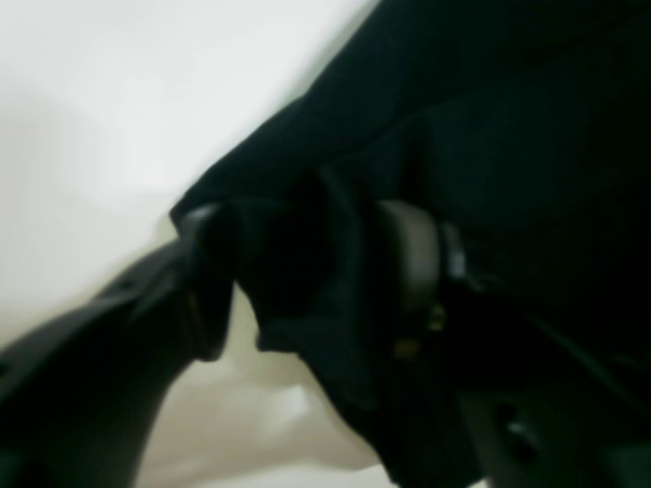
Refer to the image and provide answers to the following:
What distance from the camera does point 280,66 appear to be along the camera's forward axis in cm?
12.8

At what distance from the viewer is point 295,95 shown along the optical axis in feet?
0.403

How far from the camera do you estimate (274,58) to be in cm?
12.8

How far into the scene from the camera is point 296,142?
11.9 centimetres

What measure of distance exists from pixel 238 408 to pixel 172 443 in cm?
4.1

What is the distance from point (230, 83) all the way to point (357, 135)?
0.051 meters

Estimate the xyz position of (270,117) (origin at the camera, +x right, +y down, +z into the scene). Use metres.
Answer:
(-0.019, -0.043, 0.126)

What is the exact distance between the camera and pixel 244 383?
169 millimetres

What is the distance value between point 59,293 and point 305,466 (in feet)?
0.476

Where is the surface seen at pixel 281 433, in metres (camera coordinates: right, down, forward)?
(-0.022, 0.094, 0.180)

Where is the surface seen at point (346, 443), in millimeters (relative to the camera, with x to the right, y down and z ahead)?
(11, 100, 183)

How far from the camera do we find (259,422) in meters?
0.177

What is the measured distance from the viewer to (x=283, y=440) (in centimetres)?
18.1

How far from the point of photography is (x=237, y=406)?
0.569ft

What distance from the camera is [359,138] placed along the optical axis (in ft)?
0.392
